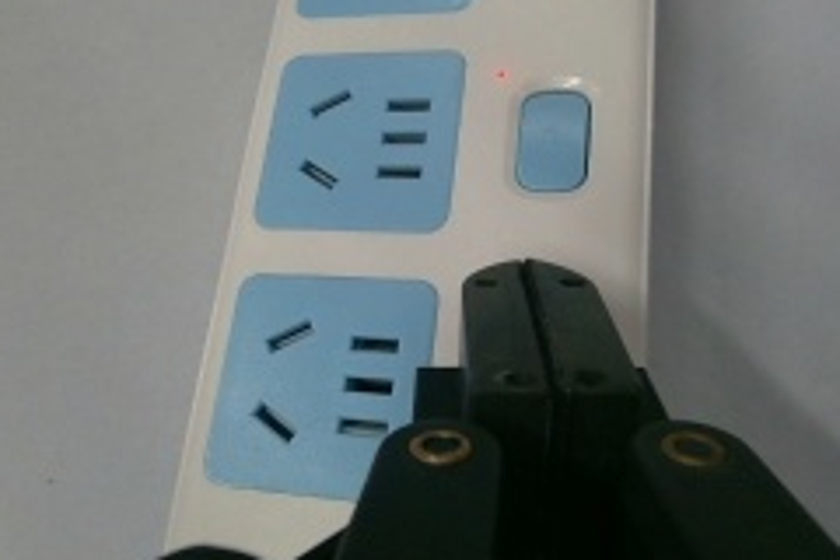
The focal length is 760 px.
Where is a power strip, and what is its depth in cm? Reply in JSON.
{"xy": [446, 155], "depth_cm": 12.4}
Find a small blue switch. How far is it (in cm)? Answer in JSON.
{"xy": [554, 110], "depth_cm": 12.3}
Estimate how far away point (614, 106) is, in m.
0.122
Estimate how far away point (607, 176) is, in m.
0.118
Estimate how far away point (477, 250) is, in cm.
11.8
